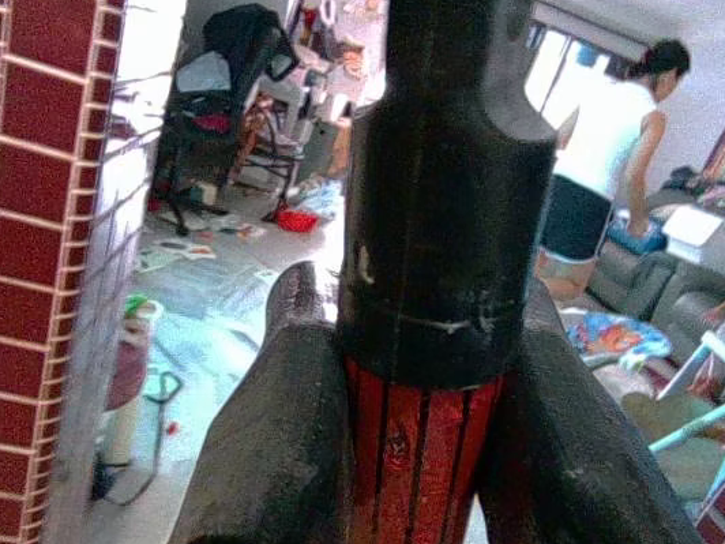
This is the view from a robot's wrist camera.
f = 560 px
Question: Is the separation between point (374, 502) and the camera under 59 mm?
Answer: no

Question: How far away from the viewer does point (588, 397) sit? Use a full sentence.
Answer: Point (588, 397) sits 61 mm from the camera.

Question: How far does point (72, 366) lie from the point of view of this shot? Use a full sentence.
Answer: The distance from the camera to point (72, 366) is 416 mm.

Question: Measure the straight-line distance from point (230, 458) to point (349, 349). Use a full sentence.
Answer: The real-world distance between point (230, 458) and point (349, 349) is approximately 19 mm.

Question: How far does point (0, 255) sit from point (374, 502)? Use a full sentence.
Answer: The real-world distance between point (374, 502) and point (0, 255) is approximately 383 mm.

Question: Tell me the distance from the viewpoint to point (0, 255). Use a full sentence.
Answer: The camera's distance to point (0, 255) comes out to 366 mm.

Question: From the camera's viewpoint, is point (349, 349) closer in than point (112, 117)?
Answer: yes

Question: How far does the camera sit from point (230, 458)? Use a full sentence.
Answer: The distance from the camera to point (230, 458) is 57 mm.

